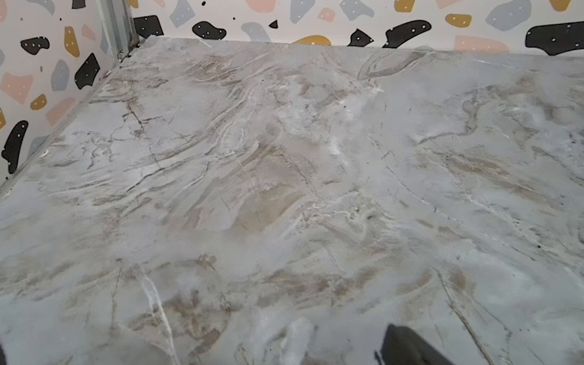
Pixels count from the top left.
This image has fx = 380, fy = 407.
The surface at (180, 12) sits 0.490 meters from the camera.
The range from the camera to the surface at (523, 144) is 0.358 meters.
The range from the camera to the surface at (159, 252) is 0.251 meters.
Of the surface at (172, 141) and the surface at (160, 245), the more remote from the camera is the surface at (172, 141).
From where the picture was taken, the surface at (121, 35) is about 0.489 meters away.
